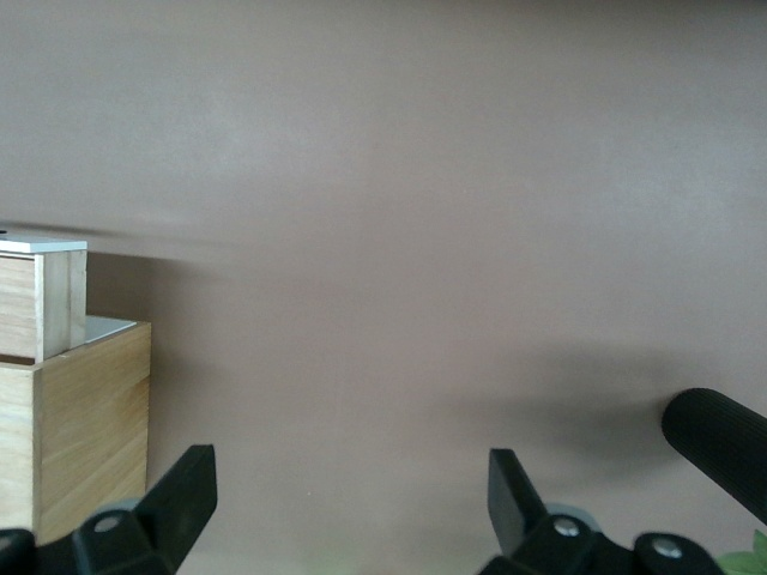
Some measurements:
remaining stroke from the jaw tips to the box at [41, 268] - 290 mm
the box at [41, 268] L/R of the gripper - left
